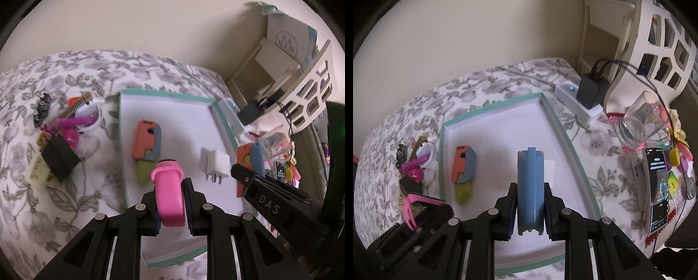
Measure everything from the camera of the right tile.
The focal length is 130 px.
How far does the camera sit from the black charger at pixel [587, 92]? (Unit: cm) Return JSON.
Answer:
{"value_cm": 20.5}
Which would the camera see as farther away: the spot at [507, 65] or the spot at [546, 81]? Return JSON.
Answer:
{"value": "spot at [507, 65]"}
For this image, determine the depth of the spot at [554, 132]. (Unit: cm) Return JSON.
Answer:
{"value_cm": 24.4}
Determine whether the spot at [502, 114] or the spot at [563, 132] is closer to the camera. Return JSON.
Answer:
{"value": "spot at [563, 132]"}
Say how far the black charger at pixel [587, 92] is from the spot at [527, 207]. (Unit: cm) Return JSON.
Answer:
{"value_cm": 21.7}
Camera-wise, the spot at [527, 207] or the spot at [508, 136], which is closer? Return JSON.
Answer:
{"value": "spot at [527, 207]"}
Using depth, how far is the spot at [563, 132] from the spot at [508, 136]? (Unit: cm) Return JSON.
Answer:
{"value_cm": 10.1}
